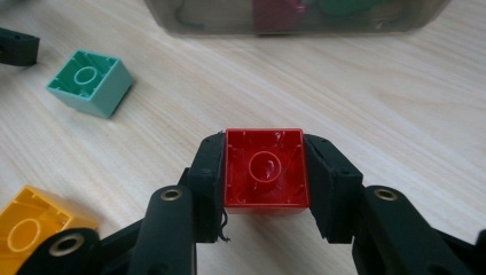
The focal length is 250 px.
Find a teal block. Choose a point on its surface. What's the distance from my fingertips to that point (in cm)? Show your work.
Where the fingertips would meet: pixel (262, 151), depth ~ 11.2 cm
Teal block: pixel (92, 83), depth ~ 14.3 cm
Forward = object depth - fingertip depth = 14.3 - 11.2 = 3.1 cm
Right of the fingertips ~ -9.6 cm
Down from the fingertips ~ -3.8 cm
Straight-line distance = sqrt(forward**2 + right**2 + down**2) = sqrt(3.1**2 + (-9.6)**2 + (-3.8)**2) = 10.8 cm
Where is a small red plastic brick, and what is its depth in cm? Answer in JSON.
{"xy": [265, 169], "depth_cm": 9.9}
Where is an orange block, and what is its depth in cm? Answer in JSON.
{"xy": [38, 214], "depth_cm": 11.7}
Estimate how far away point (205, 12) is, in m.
0.159
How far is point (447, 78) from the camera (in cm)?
15.0
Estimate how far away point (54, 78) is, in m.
0.142
